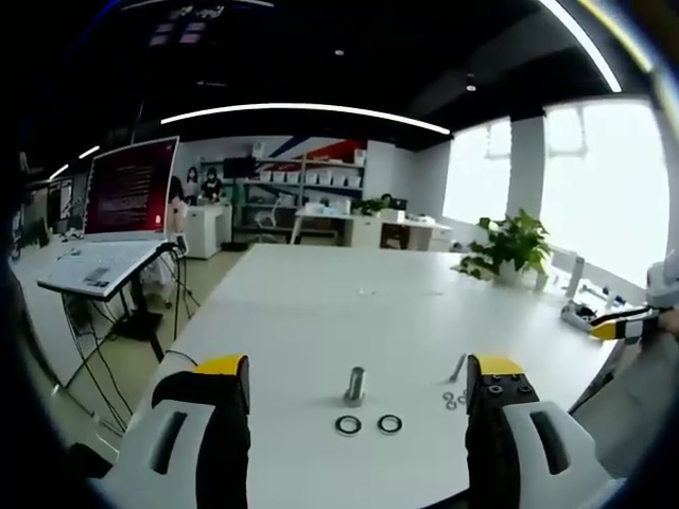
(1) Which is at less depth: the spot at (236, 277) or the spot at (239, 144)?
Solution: spot at (236, 277)
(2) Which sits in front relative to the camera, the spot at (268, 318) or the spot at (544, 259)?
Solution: spot at (268, 318)
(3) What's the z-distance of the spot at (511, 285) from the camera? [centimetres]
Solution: 86.1
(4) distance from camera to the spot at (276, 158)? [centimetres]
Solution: 512.0
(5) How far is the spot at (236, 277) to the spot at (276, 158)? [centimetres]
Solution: 541.0
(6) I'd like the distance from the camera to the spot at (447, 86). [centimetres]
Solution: 239.7
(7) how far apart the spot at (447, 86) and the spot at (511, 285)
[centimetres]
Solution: 316.3
